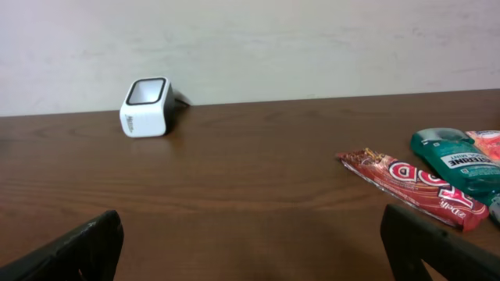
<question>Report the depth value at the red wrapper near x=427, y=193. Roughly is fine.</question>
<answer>11 in.</answer>
